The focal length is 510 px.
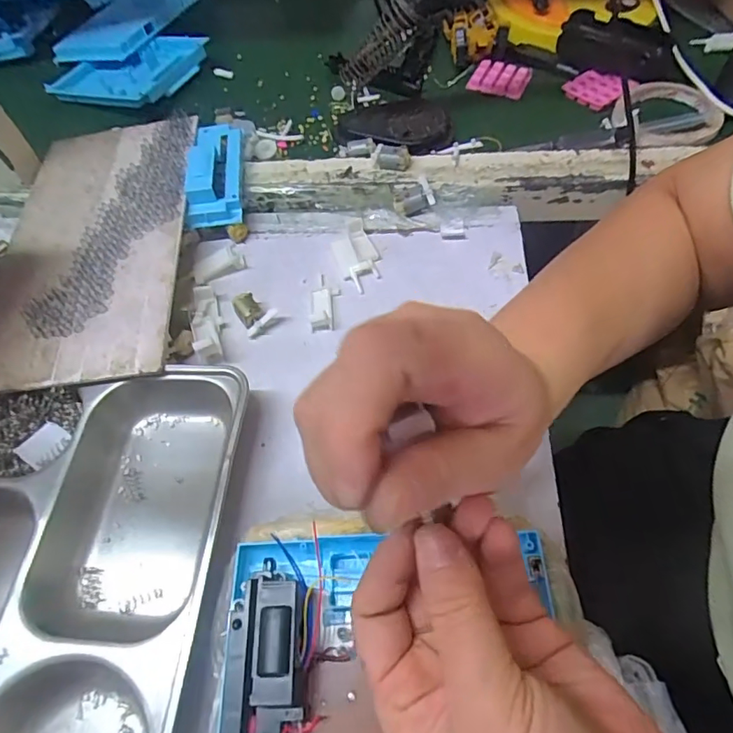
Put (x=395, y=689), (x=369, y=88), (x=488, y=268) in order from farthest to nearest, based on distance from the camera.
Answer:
(x=369, y=88) > (x=488, y=268) > (x=395, y=689)

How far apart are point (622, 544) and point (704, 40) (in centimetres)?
54.6

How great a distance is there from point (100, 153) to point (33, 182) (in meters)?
0.074

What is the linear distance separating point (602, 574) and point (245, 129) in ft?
1.700

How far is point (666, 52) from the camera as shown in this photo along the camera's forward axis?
20.41 inches

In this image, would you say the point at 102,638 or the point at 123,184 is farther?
the point at 123,184

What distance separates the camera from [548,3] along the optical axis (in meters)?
0.573

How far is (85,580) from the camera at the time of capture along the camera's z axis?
31.1cm

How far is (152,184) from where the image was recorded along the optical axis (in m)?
0.442

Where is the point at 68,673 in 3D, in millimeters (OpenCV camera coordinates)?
(-156, 161, 265)

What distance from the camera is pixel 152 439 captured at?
0.360 metres

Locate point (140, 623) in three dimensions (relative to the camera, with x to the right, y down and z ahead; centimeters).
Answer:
(-12.8, 14.6, 28.9)

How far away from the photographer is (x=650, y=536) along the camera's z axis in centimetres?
39.1

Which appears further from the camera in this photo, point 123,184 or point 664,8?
point 664,8

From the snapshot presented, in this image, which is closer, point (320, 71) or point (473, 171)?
point (473, 171)

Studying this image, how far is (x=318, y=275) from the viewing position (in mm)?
431

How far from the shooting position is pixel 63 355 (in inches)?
13.95

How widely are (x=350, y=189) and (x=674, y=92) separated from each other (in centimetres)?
34.4

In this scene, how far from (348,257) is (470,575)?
0.310m

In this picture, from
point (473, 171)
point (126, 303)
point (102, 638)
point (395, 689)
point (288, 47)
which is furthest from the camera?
point (288, 47)

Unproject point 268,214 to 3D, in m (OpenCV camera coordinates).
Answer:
(-0.091, -0.143, 0.476)

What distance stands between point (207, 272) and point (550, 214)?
0.318 meters

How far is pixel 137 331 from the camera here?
362 millimetres
